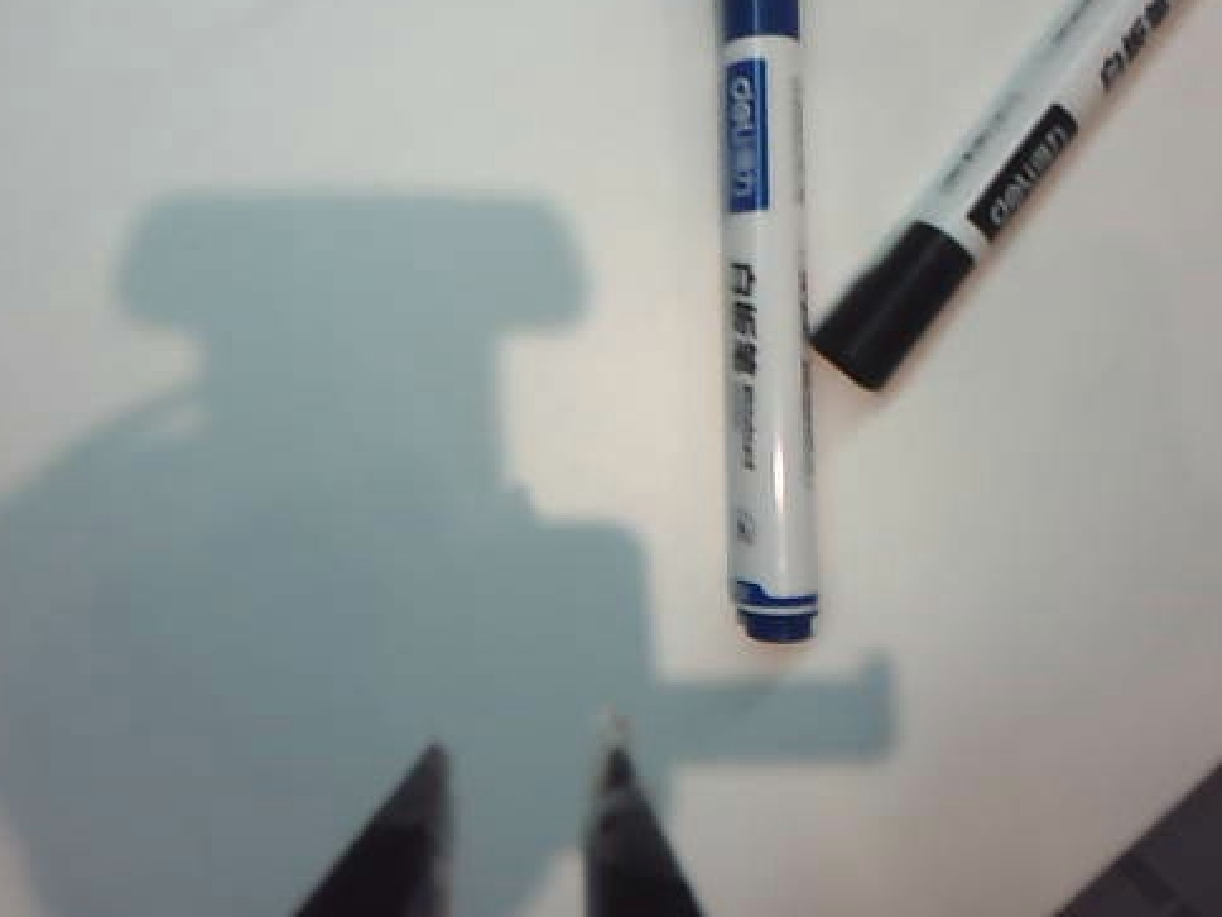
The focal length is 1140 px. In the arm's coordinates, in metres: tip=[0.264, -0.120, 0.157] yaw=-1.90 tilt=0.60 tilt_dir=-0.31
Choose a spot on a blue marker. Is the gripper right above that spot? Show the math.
Blue marker: pixel (763, 253)
Spot straight below the gripper: (593, 593)
Offset right in the image: about 0.031 m
Offset up in the image: about 0.065 m
Image right, in the arm's axes = (cos(yaw), sin(yaw)) = (cos(-1.90), sin(-1.90)) = (-0.323, -0.946)
Image up, in the arm's axes = (-sin(yaw), cos(yaw)) = (0.946, -0.323)
Move = offset right * image right + offset up * image up = 0.031 * (-0.323, -0.946) + 0.065 * (0.946, -0.323) = (0.051, -0.050) m
Target = tip + move = (0.264, -0.120) + (0.051, -0.050) = (0.315, -0.170) m
Distance to move = sqrt(0.051^2 + (-0.050)^2) = 0.071 m
Lined up (within 0.02 m)? 0.071 >= 0.02, so no
